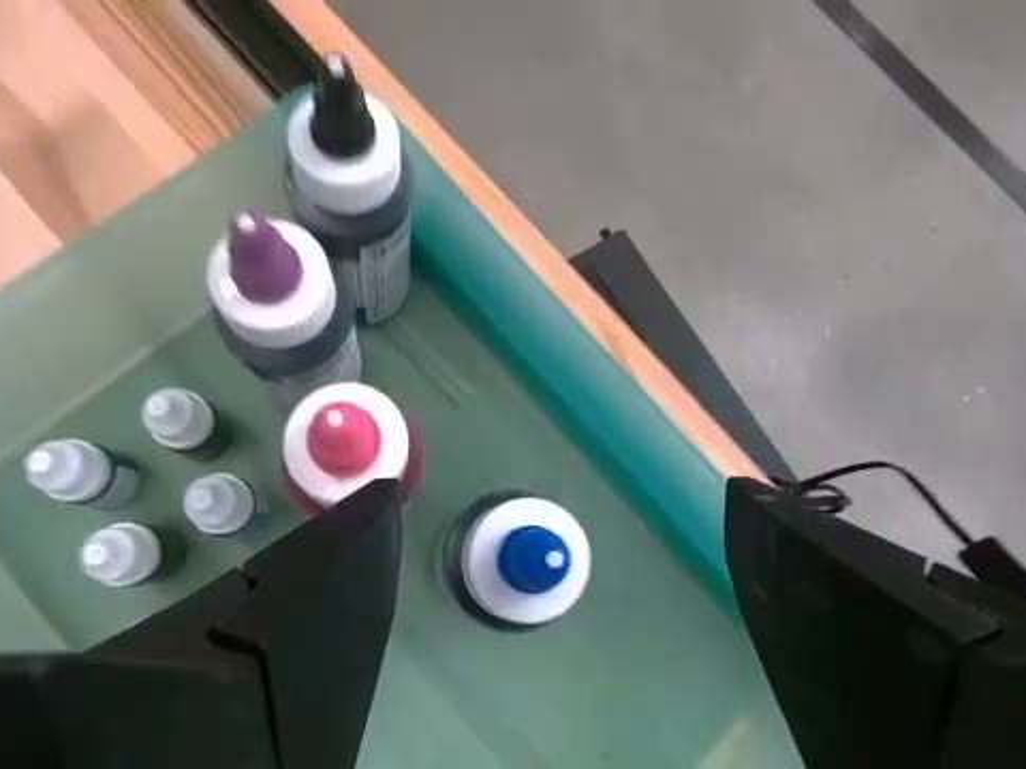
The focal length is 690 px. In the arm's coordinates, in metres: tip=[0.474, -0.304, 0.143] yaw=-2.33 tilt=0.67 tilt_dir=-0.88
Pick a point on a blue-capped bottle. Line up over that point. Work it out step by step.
Blue-capped bottle: pixel (526, 560)
Spot straight below the gripper: (539, 531)
Offset right in the picture ≈ -0.002 m
Offset up in the picture ≈ -0.006 m
Picture right, in the arm's axes = (cos(yaw), sin(yaw)) = (cos(-2.33), sin(-2.33)) = (-0.688, -0.725)
Picture up, in the arm's axes = (-sin(yaw), cos(yaw)) = (0.725, -0.688)
Move = offset right × picture right + offset up × picture up = -0.002 × (-0.688, -0.725) + (-0.006) × (0.725, -0.688) = (-0.003, 0.006) m
Target = tip + move = (0.474, -0.304) + (-0.003, 0.006) = (0.471, -0.298) m
Length of the move = √((-0.003)² + 0.006²) = 0.007 m
Lined up before moving (within 0.02 m)? 0.007 < 0.02, so yes
